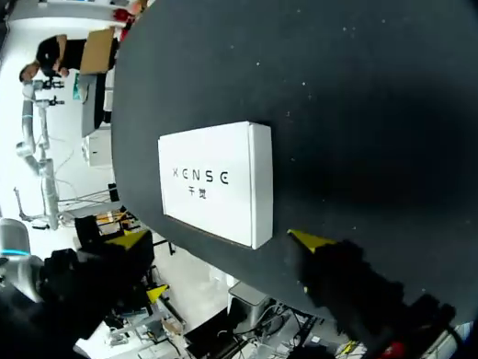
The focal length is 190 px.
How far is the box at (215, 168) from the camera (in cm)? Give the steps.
Actual span ≈ 14.8 cm
Edge pixels: (215, 126), (215, 236)
Span in pixels = 236 - 126 = 110 px
Depth = focal length * actual span / span in pixels = 190 * 14.8 / 110 = 25.6 cm
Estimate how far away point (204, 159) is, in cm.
25.6
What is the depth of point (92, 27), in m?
2.237
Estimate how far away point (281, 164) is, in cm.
21.8
